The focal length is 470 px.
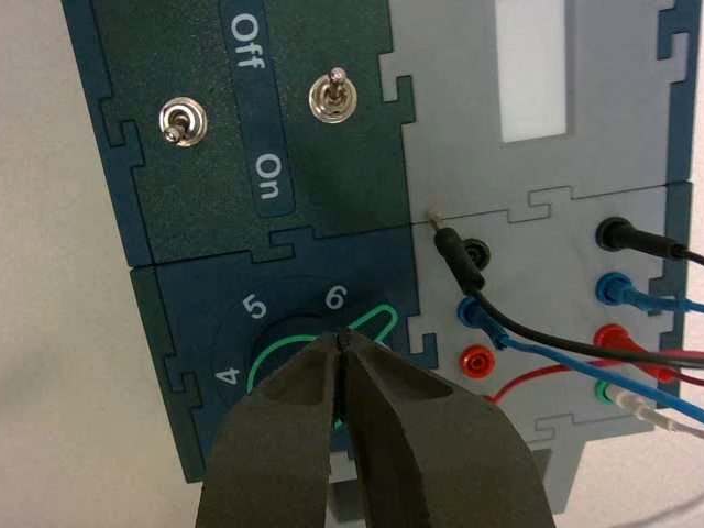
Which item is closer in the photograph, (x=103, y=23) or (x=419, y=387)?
(x=419, y=387)

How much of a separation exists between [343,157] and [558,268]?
97 millimetres

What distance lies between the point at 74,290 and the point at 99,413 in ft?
0.267

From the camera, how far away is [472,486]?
0.072 metres

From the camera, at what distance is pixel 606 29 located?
17.2 cm

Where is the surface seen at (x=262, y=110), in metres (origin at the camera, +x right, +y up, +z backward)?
(-0.032, 0.055, -0.164)

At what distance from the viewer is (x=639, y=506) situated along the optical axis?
0.347 m

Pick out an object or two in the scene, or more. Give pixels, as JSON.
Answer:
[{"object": "knob", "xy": [282, 354]}]

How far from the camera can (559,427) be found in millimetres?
214

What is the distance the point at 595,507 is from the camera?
0.343m

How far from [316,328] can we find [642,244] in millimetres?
122

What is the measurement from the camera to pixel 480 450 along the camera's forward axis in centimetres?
7.4

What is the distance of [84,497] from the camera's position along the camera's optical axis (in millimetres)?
295

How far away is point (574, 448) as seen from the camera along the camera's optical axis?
21.8 cm

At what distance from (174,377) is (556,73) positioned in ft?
0.613

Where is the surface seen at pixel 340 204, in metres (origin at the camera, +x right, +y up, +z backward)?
(-0.005, 0.023, -0.176)

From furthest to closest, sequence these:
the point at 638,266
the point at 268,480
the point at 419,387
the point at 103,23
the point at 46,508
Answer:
1. the point at 46,508
2. the point at 638,266
3. the point at 103,23
4. the point at 419,387
5. the point at 268,480

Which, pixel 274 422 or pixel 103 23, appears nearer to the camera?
pixel 274 422
